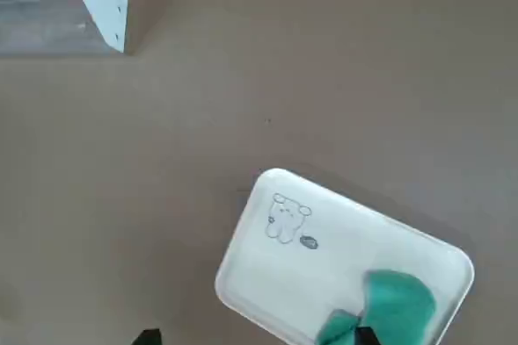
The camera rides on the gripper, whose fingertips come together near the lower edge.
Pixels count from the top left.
[INFO] the soft teal-green cloth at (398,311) left/right of gripper: right
[INFO] fingertips to the soft teal-green cloth along approach axis: 24.8 centimetres
